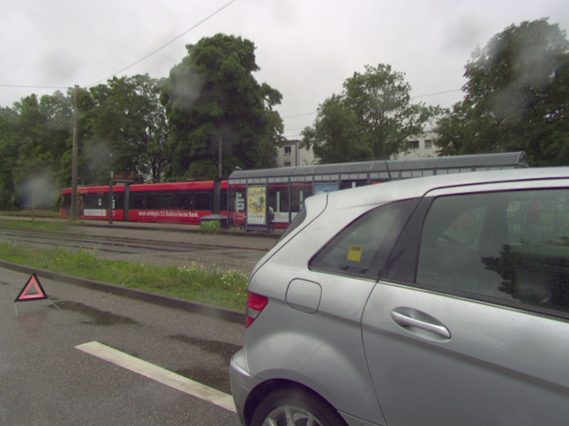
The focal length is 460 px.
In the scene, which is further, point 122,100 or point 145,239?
point 122,100

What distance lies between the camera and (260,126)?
1934 inches

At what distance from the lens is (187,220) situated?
110 ft

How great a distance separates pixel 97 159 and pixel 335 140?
28.1 meters

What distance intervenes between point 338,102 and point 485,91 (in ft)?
50.7

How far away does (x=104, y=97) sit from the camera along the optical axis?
62.1 m

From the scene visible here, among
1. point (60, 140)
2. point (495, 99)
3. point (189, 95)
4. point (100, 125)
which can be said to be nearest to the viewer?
point (495, 99)

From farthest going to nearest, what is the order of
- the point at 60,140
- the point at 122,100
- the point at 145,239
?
the point at 60,140 > the point at 122,100 > the point at 145,239

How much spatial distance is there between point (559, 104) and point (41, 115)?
7057 cm

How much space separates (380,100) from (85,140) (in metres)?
41.0

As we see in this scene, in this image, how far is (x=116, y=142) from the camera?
5102 cm

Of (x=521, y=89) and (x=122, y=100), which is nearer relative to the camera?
(x=521, y=89)

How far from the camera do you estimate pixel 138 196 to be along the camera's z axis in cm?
3785

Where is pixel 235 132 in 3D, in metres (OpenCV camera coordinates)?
(-5.37, -8.51, 49.50)

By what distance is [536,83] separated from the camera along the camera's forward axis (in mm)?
43661

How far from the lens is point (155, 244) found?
20456 millimetres

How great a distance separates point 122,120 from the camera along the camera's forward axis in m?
50.7

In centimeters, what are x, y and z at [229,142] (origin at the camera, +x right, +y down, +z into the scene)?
(-578, -715, 4755)

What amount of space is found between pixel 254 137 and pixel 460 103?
28455mm

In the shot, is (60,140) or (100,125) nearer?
(100,125)

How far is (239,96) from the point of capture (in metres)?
45.7

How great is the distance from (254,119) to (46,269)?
39201 millimetres

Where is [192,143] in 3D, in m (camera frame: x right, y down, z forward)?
(-9.07, -6.64, 44.59)
